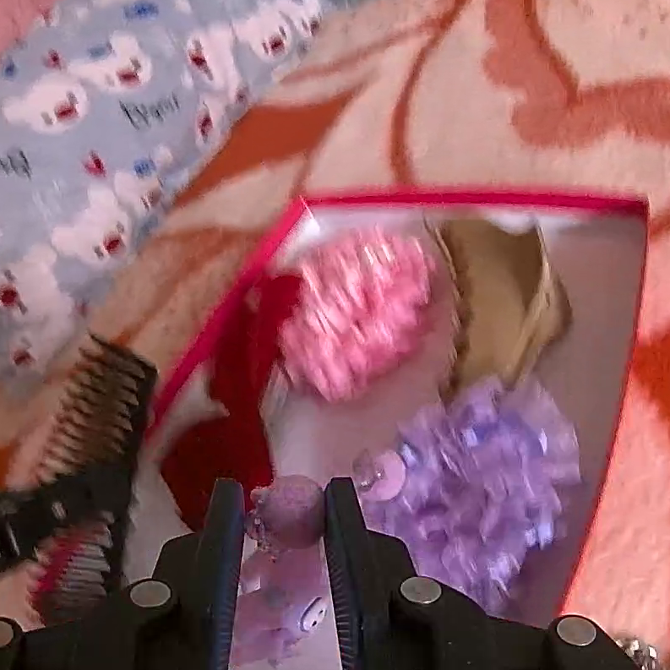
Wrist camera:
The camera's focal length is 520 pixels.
- Depth reading at the pink scrunchie seen at (354,323)?
(A) 44 cm
(B) 7 cm
(C) 13 cm
(D) 24 cm
- (D) 24 cm
- Determine whether the pink scrunchie seen at (354,323) is narrower than 10 cm.
(A) No
(B) Yes
- (B) Yes
- How long is the pink scrunchie seen at (354,323) in actual size?
(A) 19 cm
(B) 9 cm
(C) 4 cm
(D) 2 cm
- (B) 9 cm
